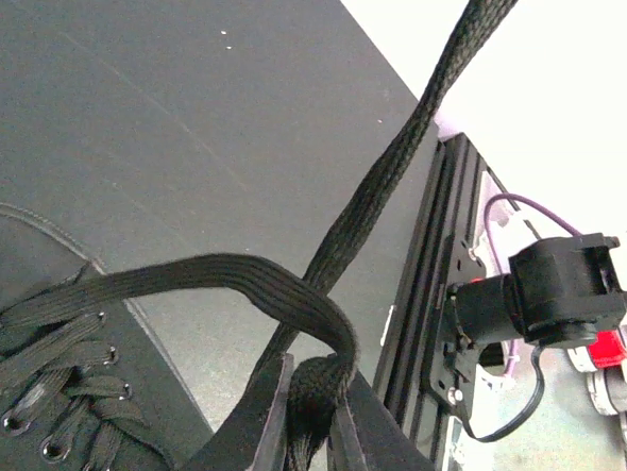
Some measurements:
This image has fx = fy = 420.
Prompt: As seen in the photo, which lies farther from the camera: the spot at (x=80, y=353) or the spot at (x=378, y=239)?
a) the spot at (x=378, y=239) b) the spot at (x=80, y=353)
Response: a)

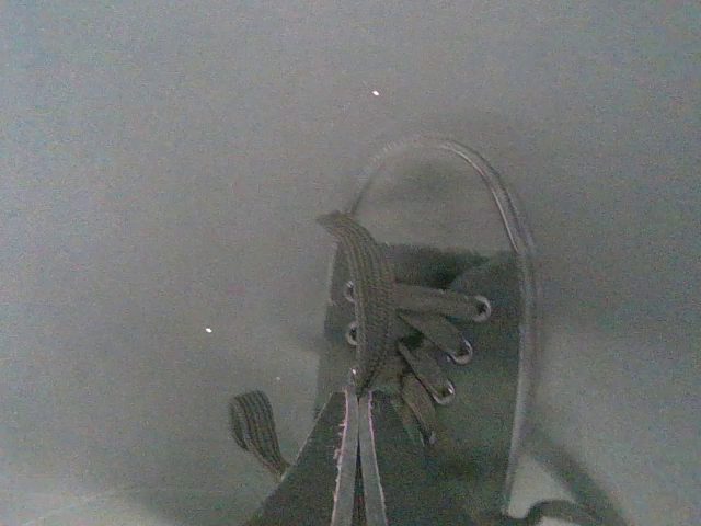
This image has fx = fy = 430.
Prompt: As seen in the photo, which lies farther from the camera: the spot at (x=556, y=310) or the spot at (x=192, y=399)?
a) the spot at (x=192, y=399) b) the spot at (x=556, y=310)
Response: a)

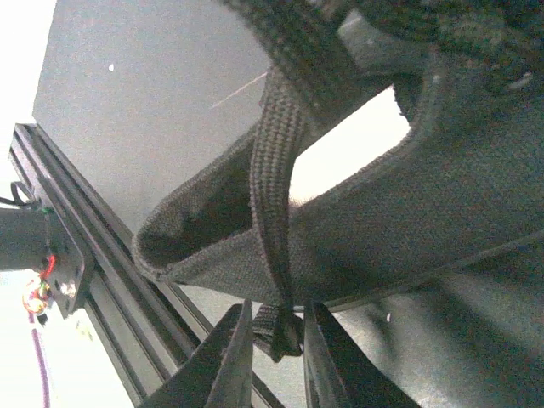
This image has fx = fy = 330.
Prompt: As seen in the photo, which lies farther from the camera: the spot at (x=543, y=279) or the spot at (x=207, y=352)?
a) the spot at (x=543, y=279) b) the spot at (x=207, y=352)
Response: a)

